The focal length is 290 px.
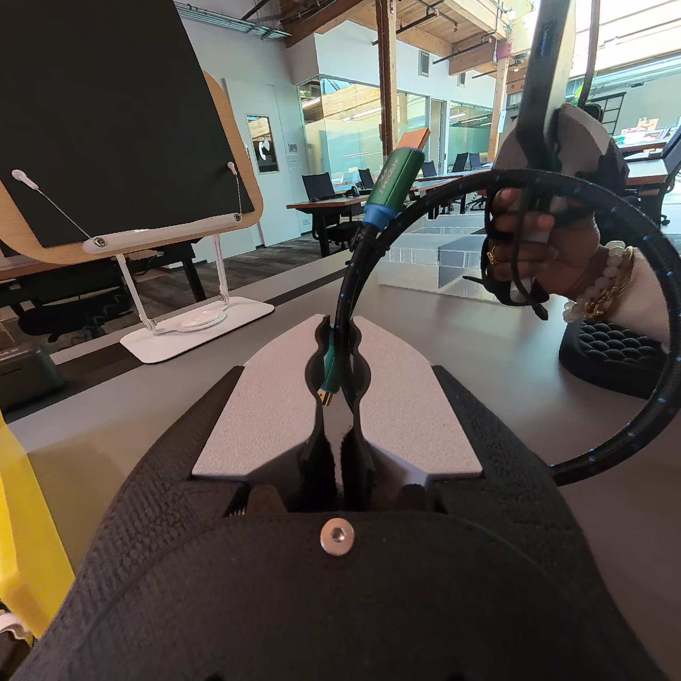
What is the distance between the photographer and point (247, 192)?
1.623ft

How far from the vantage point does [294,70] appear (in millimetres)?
4762

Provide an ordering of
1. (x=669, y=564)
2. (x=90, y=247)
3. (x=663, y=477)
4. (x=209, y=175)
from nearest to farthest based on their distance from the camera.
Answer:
(x=669, y=564), (x=663, y=477), (x=90, y=247), (x=209, y=175)

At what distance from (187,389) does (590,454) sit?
356mm

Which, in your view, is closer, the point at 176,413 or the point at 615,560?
the point at 615,560

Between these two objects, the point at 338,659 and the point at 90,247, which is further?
the point at 90,247

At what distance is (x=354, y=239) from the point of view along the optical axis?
0.439 ft

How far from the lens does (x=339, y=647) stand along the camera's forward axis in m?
0.038

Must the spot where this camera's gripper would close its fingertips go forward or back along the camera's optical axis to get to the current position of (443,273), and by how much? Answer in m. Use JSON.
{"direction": "forward", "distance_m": 0.333}

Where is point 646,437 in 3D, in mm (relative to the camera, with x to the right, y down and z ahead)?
(106, 34, 100)

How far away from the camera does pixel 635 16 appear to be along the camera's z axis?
4488mm

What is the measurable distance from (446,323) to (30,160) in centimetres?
52.7

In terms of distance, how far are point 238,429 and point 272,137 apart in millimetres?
6046

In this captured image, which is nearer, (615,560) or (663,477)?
(615,560)

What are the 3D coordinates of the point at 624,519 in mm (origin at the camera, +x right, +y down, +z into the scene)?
(164, 103, 165)

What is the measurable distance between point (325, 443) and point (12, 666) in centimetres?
18.8

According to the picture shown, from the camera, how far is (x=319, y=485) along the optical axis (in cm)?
20.5

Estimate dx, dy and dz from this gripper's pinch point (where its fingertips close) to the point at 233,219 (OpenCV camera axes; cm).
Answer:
(-17.2, -18.5, 31.5)

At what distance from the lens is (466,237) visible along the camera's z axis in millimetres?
421

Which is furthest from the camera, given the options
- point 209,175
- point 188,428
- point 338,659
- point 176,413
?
point 209,175

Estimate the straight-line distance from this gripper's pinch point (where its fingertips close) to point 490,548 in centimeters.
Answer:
10.9

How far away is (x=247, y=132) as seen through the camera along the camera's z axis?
14.888 ft

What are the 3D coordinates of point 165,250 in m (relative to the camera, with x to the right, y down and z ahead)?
(-0.933, -0.480, 1.526)

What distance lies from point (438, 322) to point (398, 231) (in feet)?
1.023

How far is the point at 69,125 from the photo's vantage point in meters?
0.336

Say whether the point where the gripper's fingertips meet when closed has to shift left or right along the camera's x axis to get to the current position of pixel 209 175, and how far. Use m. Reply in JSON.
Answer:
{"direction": "left", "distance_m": 0.204}

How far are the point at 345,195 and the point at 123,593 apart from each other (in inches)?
125.19
